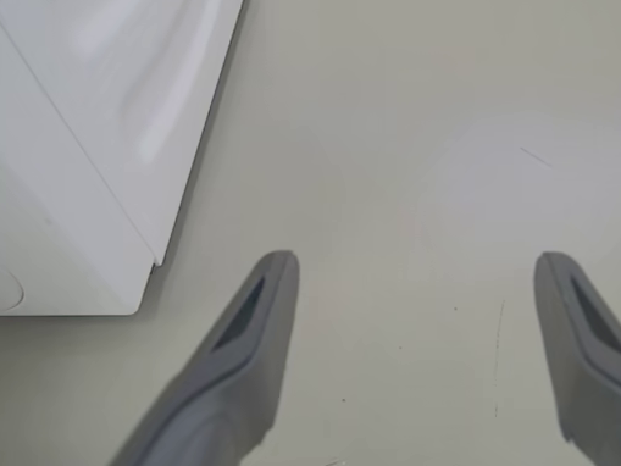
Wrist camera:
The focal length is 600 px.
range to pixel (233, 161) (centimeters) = 51
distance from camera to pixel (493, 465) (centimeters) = 34
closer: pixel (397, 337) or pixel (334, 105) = pixel (397, 337)
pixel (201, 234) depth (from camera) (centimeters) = 47
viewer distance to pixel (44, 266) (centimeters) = 36
